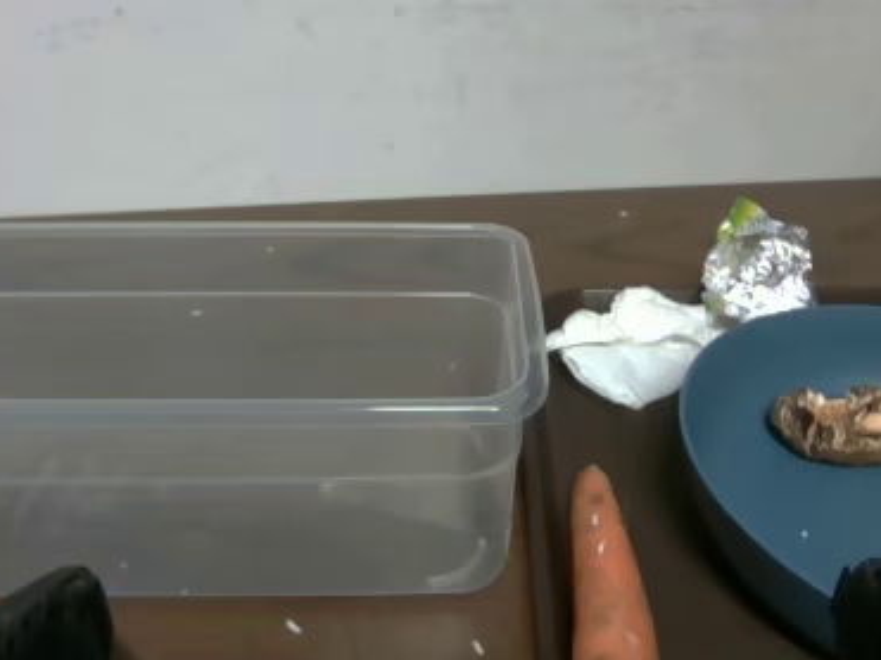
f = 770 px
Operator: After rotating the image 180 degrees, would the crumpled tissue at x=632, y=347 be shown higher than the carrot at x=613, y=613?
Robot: no
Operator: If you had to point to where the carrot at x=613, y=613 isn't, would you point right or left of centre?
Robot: left
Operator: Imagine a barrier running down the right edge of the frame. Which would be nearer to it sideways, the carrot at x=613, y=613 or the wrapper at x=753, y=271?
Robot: the wrapper
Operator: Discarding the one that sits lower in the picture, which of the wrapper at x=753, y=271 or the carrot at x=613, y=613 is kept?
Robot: the wrapper
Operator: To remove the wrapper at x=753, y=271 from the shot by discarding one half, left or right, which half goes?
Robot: right
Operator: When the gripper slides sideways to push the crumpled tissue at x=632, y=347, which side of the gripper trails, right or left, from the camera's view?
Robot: left
